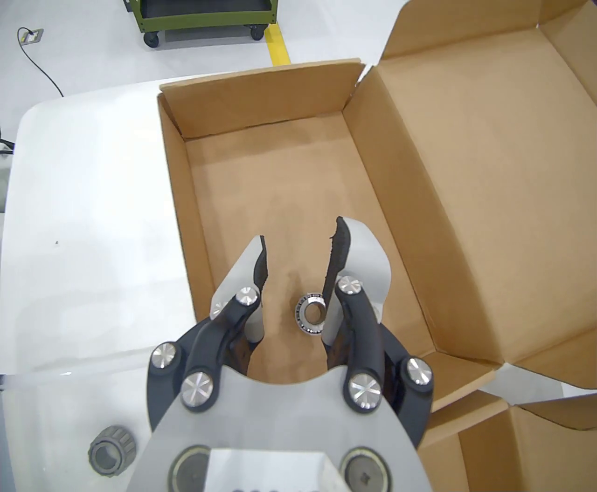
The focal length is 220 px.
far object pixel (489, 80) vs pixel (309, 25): pixel (309, 25)
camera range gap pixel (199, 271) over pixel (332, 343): 9.3 cm
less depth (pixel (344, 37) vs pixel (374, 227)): pixel (374, 227)
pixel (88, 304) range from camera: 20.5 cm
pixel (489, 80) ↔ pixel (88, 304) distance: 45.2 cm
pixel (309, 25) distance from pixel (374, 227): 145.6 cm
